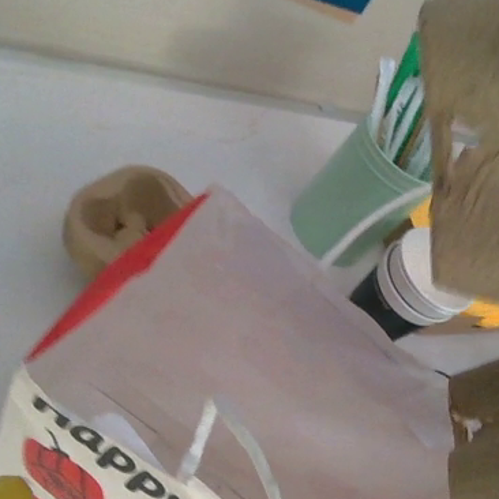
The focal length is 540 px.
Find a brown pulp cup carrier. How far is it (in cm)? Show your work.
Pixel: (127, 202)
Endpoints: (67, 248), (164, 173)
Size in the image = √((164 - 67)² + (248 - 173)²) = 123 px
Real size ≈ 10.4 cm
Depth = focal length × real size / size in the image = 540 × 10.4 / 123 = 45.7 cm
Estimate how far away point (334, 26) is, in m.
0.656
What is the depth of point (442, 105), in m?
0.108
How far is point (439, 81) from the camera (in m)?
0.106
